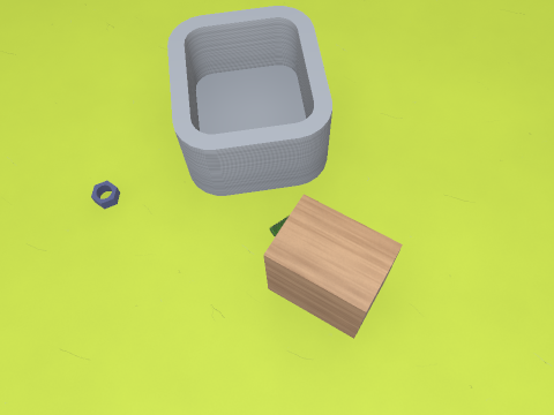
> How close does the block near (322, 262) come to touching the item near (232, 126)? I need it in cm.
3 cm
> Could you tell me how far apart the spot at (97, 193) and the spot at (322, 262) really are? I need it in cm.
14 cm
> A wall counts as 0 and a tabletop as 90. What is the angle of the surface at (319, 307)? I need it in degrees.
0°
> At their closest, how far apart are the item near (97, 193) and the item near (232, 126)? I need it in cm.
4 cm
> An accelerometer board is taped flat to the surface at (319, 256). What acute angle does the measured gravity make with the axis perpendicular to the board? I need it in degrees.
0°
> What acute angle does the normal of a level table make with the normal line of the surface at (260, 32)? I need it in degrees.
90°
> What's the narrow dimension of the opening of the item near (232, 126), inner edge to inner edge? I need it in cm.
6 cm
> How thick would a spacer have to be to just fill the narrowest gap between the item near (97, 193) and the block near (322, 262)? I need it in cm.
10 cm
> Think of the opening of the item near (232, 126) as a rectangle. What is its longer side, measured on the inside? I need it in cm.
7 cm
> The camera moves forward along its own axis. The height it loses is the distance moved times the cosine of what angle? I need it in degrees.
27°
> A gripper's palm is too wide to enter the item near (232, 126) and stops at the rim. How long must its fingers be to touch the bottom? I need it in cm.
4 cm
